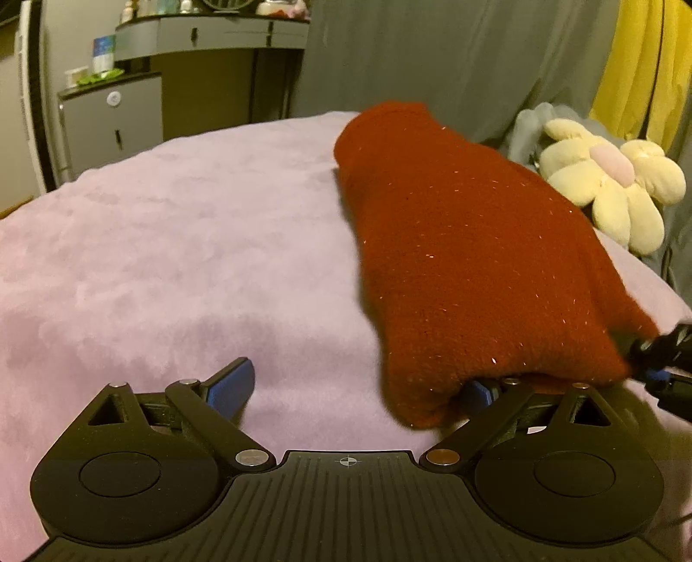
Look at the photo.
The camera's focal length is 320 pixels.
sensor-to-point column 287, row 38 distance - 117.5 cm
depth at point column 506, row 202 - 16.1 cm
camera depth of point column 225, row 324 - 16.4 cm
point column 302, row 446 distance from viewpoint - 12.6 cm
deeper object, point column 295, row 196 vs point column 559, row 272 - point column 295, row 196
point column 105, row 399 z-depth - 7.1 cm
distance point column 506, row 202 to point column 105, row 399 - 20.1 cm
